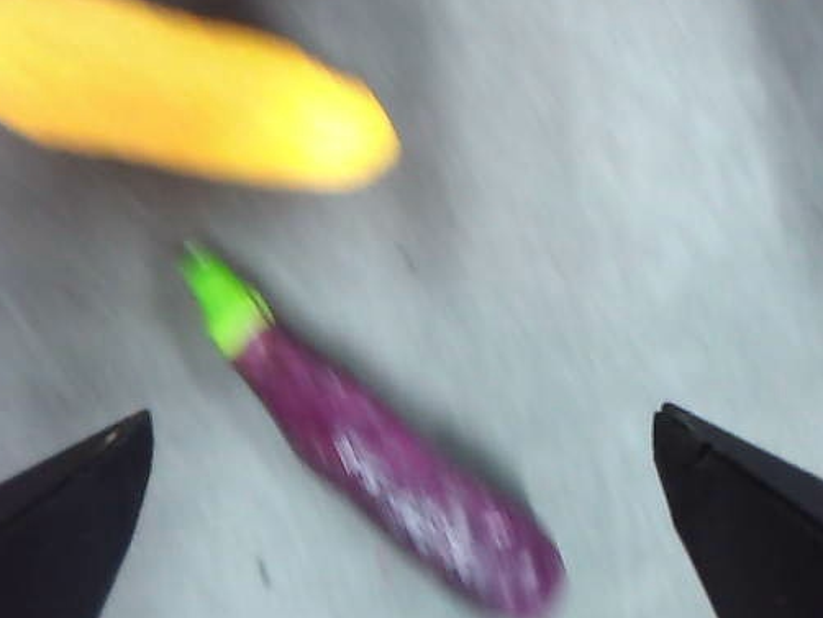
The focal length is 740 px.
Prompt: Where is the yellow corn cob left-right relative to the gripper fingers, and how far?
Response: My estimate is 92 mm left.

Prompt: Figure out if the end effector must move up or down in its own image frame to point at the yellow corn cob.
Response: It's up.

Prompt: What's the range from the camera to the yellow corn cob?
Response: It's 222 mm away.

